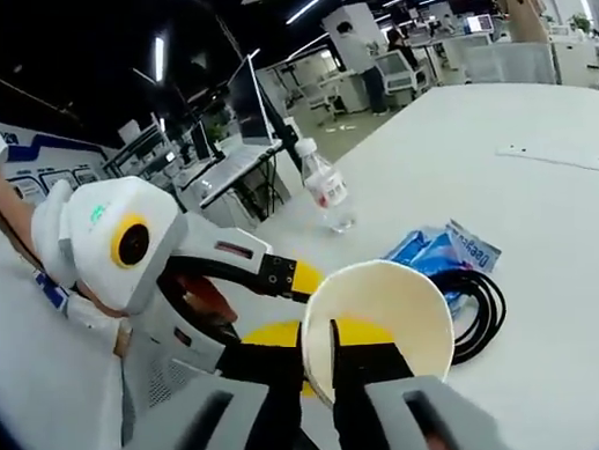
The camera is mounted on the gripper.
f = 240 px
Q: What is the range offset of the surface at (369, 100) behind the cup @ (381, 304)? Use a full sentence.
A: The depth of the surface at (369, 100) exceeds that of the cup @ (381, 304) by 3176 millimetres.
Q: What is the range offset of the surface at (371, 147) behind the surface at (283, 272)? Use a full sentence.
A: The depth of the surface at (371, 147) exceeds that of the surface at (283, 272) by 527 millimetres.
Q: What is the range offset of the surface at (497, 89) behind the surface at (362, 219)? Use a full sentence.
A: The depth of the surface at (497, 89) exceeds that of the surface at (362, 219) by 132 millimetres.
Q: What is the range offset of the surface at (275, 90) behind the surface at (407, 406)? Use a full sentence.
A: The depth of the surface at (275, 90) exceeds that of the surface at (407, 406) by 5042 millimetres.
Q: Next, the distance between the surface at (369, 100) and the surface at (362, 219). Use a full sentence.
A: A straight line from the surface at (369, 100) to the surface at (362, 219) would be 3568 millimetres long.
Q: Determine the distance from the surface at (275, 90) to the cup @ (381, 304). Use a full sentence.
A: The distance separating the surface at (275, 90) and the cup @ (381, 304) is roughly 5920 millimetres.
